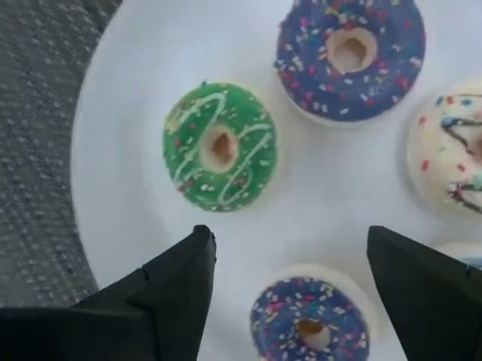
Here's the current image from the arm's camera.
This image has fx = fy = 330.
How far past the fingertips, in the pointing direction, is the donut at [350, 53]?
17 mm

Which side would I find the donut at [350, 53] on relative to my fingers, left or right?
Right

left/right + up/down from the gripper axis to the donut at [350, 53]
18 mm to the right / 58 mm up

